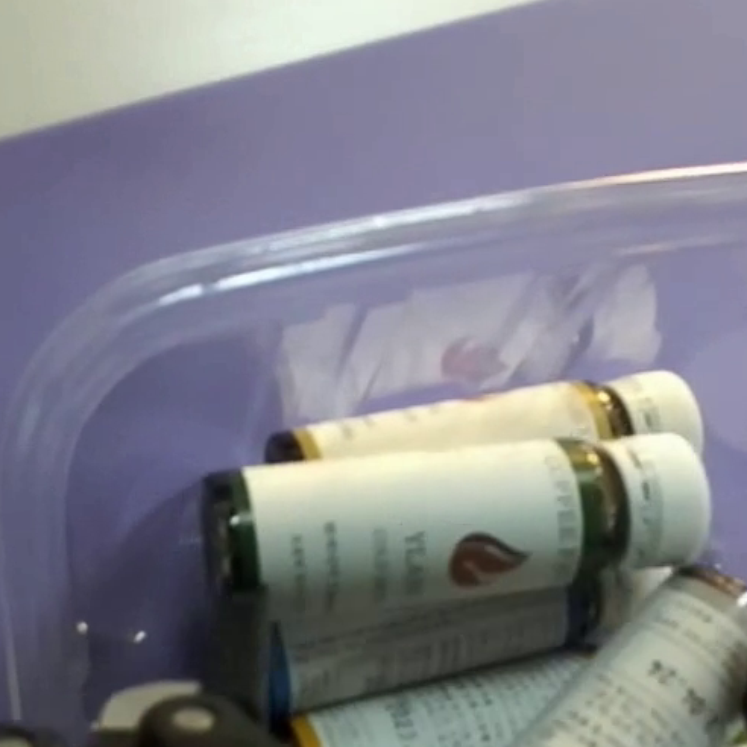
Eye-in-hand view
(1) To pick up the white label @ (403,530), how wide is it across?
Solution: ~2.2 cm
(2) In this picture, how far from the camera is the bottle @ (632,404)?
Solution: ~18.5 cm
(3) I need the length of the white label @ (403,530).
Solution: ~4.9 cm
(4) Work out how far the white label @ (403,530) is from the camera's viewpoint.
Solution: ~16.1 cm
